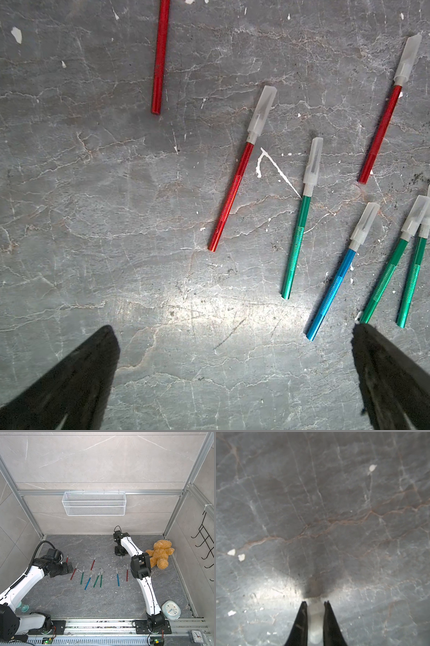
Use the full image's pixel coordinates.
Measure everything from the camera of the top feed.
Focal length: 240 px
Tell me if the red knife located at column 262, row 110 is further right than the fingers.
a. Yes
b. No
a
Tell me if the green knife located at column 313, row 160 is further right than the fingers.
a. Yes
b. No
a
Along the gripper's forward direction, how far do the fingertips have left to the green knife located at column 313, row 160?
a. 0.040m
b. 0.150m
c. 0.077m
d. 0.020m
b
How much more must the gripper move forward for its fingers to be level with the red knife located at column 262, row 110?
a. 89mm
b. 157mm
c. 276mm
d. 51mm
b
